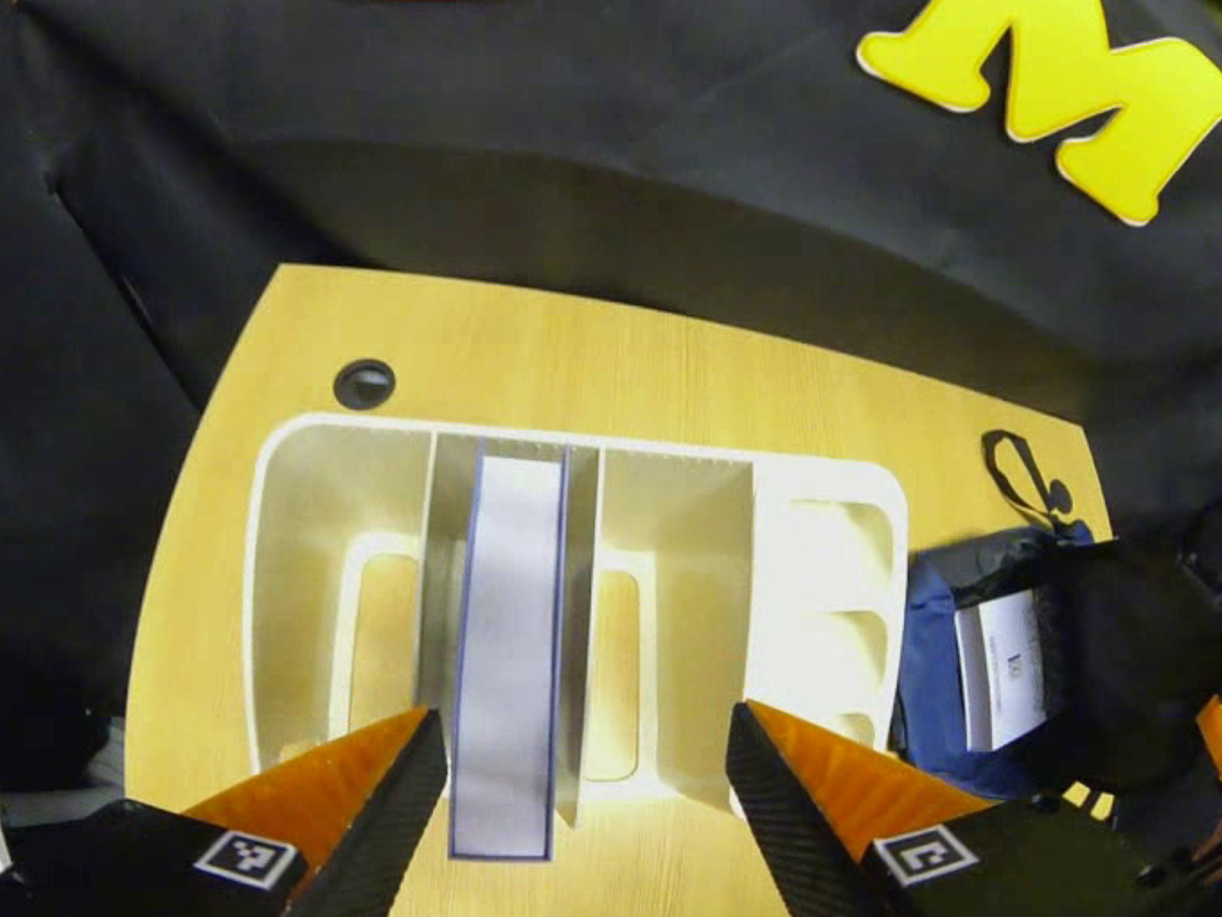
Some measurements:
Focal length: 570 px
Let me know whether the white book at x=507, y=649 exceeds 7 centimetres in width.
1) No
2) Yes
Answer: 1
